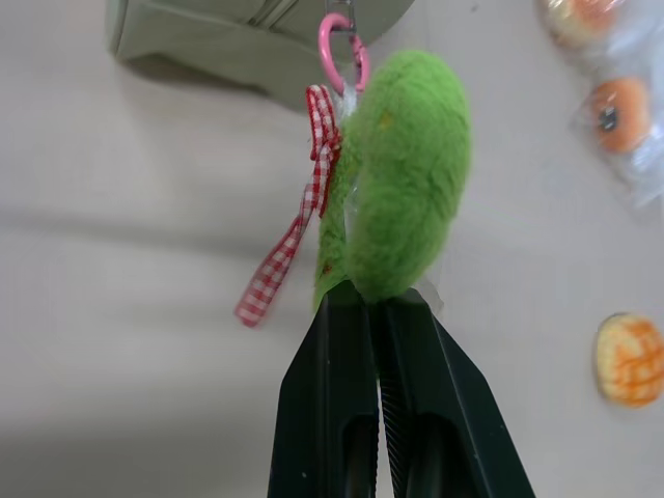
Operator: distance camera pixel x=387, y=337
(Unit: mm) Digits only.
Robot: 69
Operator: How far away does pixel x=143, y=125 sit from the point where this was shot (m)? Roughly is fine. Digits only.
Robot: 0.21
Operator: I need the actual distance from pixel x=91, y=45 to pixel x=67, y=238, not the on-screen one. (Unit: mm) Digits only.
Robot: 98
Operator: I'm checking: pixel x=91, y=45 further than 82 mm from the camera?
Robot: yep
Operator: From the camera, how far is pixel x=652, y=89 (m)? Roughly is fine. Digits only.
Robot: 0.46
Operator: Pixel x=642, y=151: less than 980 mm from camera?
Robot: yep
